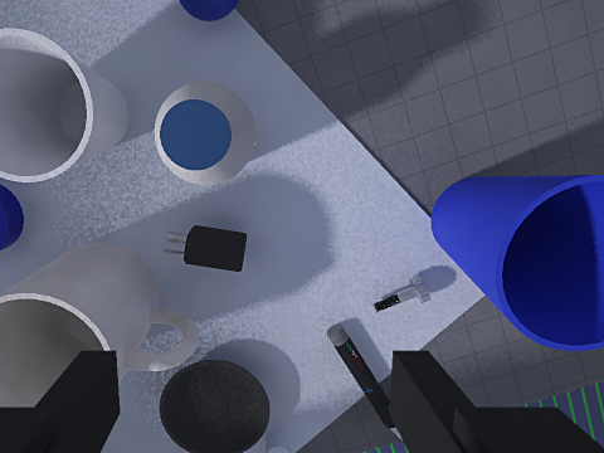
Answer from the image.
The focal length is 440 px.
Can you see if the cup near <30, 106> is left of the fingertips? yes
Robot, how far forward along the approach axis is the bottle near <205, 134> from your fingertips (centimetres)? 7.8 centimetres
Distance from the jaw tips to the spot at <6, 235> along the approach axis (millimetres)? 176 millimetres
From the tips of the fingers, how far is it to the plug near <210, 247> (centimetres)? 15.9 centimetres
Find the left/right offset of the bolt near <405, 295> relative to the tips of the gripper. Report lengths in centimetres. right 10.6 centimetres
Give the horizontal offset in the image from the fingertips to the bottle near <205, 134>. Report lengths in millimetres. left 21 millimetres
